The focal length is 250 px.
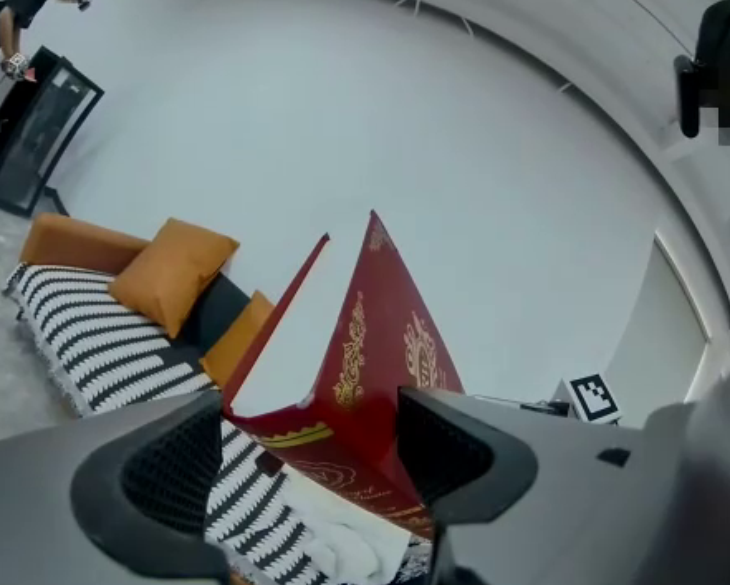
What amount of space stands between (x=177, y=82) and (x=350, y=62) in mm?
1219

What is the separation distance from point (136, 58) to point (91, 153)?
100.7 centimetres

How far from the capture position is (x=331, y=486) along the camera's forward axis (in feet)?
0.37

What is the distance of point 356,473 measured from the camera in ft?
0.34

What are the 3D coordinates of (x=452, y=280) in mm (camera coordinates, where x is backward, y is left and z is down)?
(-1062, -370, -45)

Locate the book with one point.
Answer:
(360, 338)

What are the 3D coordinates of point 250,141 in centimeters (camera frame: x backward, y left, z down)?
(-106.5, 56.9, -78.8)

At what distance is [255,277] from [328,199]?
49.0 cm

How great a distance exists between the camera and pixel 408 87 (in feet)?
3.53

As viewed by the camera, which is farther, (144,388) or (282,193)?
(282,193)

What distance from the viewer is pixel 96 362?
0.43 m

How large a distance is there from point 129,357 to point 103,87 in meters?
2.57

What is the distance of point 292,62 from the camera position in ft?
3.54

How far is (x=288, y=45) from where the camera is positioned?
1.08 meters

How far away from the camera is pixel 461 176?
3.510 ft

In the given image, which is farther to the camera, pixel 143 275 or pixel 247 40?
pixel 247 40

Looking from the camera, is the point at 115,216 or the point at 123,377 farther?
the point at 115,216

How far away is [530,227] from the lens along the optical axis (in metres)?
1.07
